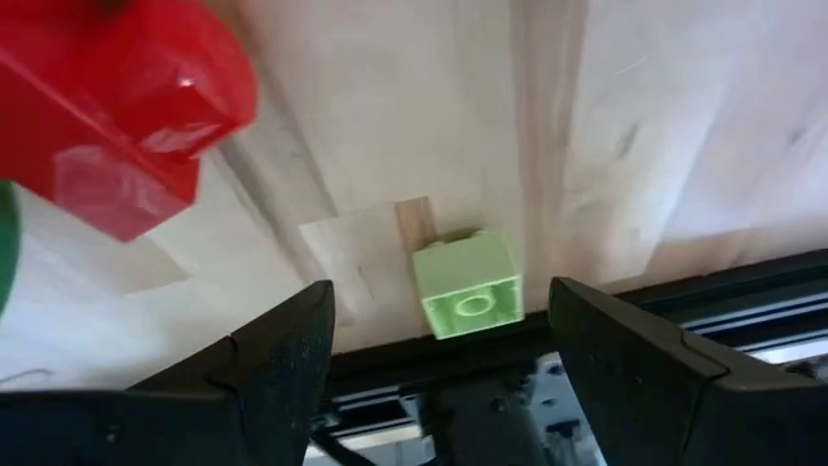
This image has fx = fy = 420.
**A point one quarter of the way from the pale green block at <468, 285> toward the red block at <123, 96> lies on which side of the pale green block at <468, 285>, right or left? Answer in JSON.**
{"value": "left"}

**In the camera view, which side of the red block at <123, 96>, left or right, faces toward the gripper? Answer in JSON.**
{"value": "right"}

